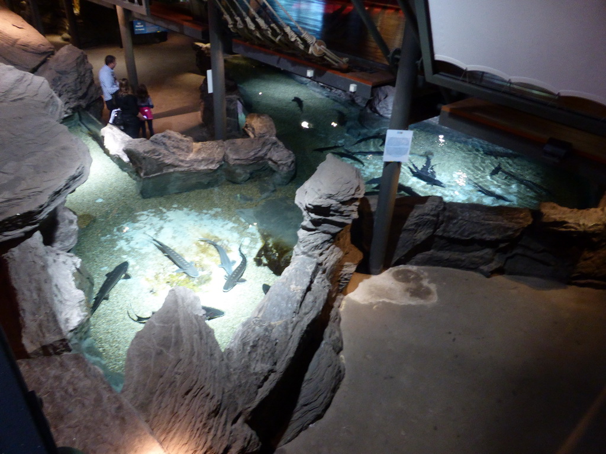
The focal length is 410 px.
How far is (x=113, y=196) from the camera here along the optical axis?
6.14m

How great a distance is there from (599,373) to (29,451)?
458cm

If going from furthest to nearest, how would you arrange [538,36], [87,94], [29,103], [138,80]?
[138,80]
[87,94]
[29,103]
[538,36]

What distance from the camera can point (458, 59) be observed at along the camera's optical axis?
3082 mm

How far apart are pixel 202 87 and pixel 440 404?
752 centimetres

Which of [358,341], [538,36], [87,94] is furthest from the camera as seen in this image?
[87,94]

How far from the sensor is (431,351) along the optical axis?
403 centimetres

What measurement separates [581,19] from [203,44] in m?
10.1

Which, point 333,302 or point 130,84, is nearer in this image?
point 333,302

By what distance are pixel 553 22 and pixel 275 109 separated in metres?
7.69

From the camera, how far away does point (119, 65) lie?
11461mm

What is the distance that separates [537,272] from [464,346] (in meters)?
1.64

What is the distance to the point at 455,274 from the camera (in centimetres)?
497

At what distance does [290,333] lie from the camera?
340 centimetres

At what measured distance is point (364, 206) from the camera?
4.93 metres

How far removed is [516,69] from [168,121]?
730 centimetres

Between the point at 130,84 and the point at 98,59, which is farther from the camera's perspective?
the point at 98,59

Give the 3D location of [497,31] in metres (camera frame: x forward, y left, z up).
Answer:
(2.73, -1.29, 1.29)

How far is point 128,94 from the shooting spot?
6.91 metres

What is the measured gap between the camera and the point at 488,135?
347 cm

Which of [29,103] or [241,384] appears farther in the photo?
[29,103]

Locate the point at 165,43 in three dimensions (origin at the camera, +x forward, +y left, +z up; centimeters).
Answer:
(1403, 465, 624)

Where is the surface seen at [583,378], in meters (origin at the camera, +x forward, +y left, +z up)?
(3.81, -2.58, -1.39)
